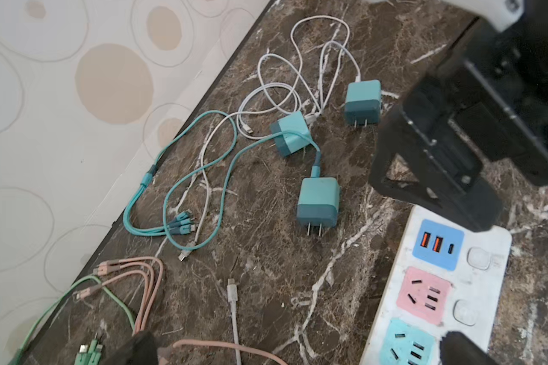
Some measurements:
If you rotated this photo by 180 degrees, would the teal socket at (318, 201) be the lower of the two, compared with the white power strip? yes
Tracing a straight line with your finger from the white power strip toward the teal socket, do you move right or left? left
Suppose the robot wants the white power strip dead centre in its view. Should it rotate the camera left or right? right
